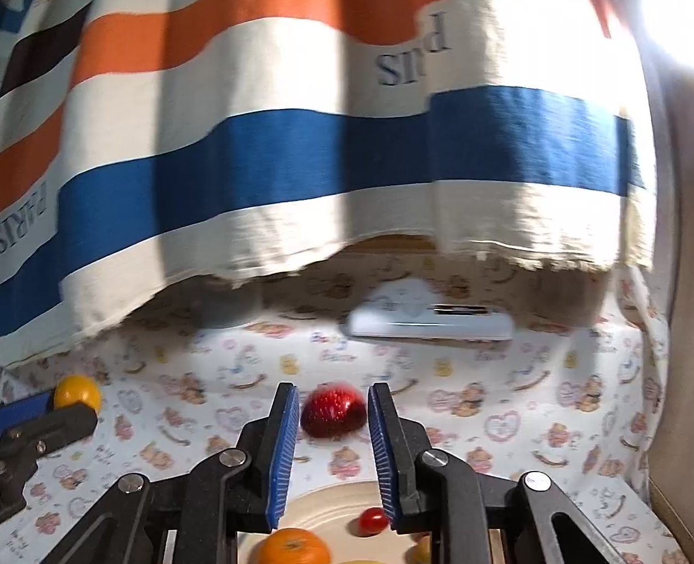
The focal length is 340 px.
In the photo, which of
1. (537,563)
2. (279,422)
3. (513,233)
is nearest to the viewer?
(537,563)

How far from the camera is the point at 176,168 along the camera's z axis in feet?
0.771

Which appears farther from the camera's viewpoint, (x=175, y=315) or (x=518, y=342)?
(x=175, y=315)

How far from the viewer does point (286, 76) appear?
0.654ft

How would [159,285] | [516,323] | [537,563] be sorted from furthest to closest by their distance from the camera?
[516,323]
[159,285]
[537,563]

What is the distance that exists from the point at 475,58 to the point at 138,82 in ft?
0.812

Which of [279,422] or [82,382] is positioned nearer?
[279,422]

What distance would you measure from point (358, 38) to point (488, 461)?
1.357 ft

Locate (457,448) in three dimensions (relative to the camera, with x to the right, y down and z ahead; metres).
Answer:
(0.108, 0.158, 0.288)

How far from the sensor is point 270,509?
0.064 m

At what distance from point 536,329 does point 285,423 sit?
263 millimetres

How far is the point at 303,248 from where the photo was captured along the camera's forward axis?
23.2cm

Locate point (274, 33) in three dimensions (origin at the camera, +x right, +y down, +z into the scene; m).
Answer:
(-0.048, -0.174, 0.188)

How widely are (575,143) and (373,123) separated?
0.172 m

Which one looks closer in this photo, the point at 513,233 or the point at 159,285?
the point at 513,233

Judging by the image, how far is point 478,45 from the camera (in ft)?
0.571

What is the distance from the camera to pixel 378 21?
0.841ft

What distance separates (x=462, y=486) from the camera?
0.065 meters

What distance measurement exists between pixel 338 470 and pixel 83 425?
0.240 m

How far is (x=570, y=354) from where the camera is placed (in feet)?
0.872

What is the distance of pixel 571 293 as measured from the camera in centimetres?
27.8

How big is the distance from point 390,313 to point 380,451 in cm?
19.1

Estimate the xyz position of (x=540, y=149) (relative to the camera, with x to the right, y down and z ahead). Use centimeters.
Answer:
(12.1, -8.4, 17.8)
